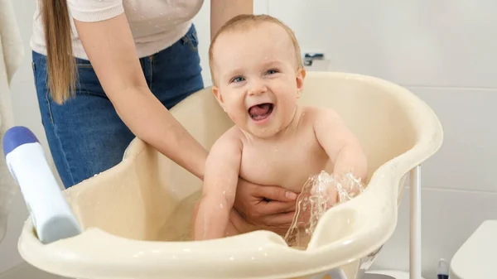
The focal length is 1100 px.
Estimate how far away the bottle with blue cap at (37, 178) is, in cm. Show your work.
Opposite edges: (10, 127), (63, 238)
Actual size ≈ 13.1 cm
Apparent size = √((63 - 10)² + (238 - 127)²) = 123 px
Depth = focal length · actual size / apparent size = 1100 · 13.1 / 123 = 117.2 cm
